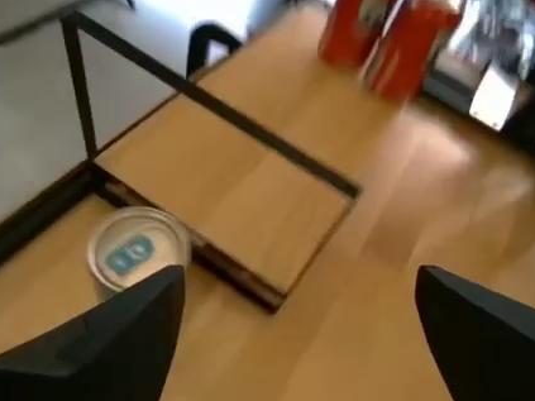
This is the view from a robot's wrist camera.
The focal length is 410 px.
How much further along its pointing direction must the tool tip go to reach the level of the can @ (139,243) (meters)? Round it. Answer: 0.10 m.
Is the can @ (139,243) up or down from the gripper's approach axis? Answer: Down.
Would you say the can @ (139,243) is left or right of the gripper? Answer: Left.
